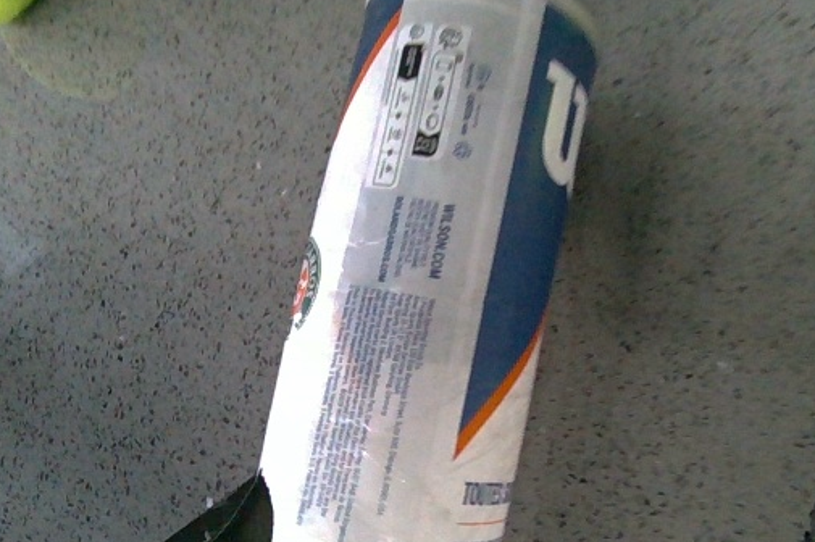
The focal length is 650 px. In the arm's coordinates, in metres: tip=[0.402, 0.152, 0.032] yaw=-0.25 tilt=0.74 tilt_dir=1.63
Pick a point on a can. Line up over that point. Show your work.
Can: at (409, 363)
Where the gripper would land: (591, 483)
Error right in the image: about -0.036 m
Error up in the image: about 0.029 m
Image right, in the arm's axes = (cos(yaw), sin(yaw)) = (cos(-0.25), sin(-0.25)) = (0.969, -0.247)
Image up, in the arm's axes = (-sin(yaw), cos(yaw)) = (0.247, 0.969)
Move = error right * image right + error up * image up = -0.036 * (0.969, -0.247) + 0.029 * (0.247, 0.969) = (-0.028, 0.037) m
Goal = tip + move = (0.402, 0.152) + (-0.028, 0.037) = (0.374, 0.189) m
Length of the move = sqrt((-0.028)^2 + 0.037^2) = 0.046 m
Lined up before moving (within 0.02 m)? 0.046 >= 0.02, so no
